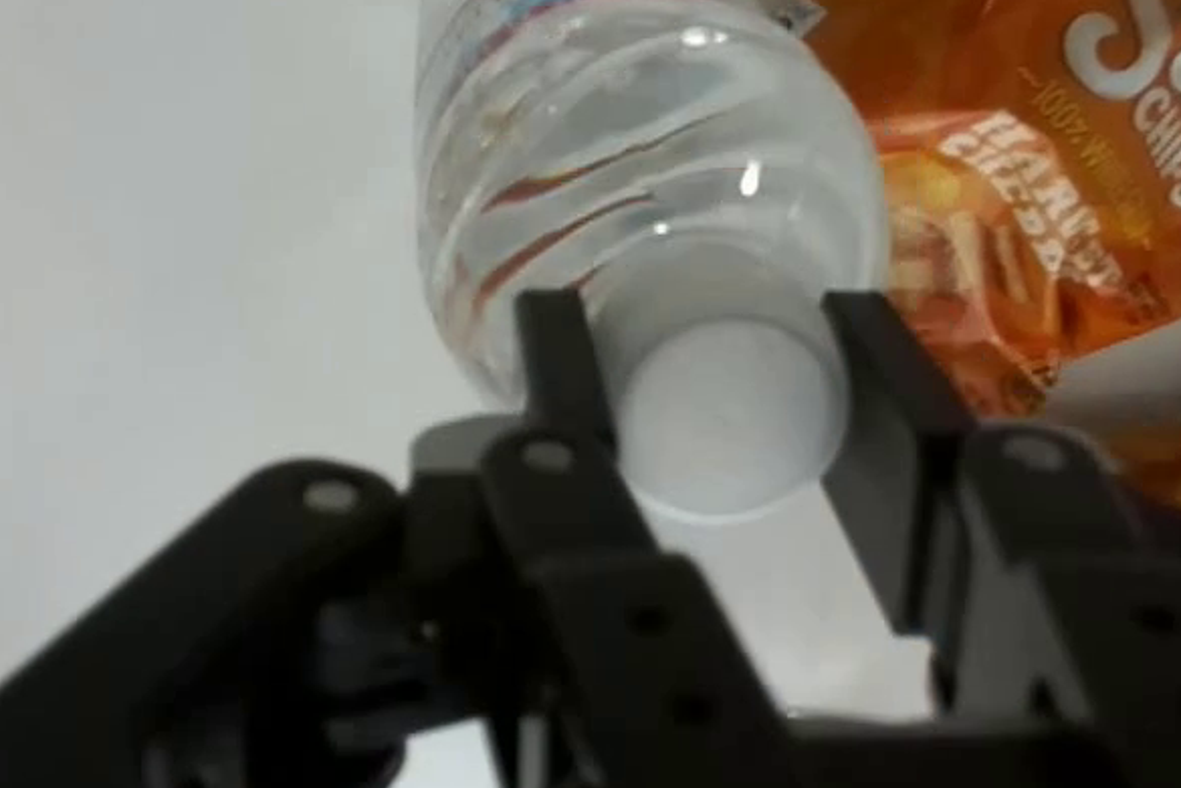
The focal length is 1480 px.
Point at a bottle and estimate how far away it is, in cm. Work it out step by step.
Location: (624, 97)
Edges: (414, 201), (883, 201)
Size in pixels = 883 − 414 = 469 px
Real size ≈ 6.3 cm
Depth = focal length × real size ÷ size in pixels = 1480 × 6.3 ÷ 469 = 19.9 cm
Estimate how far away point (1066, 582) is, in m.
0.101
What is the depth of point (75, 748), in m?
0.091
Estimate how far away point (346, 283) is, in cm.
37.3
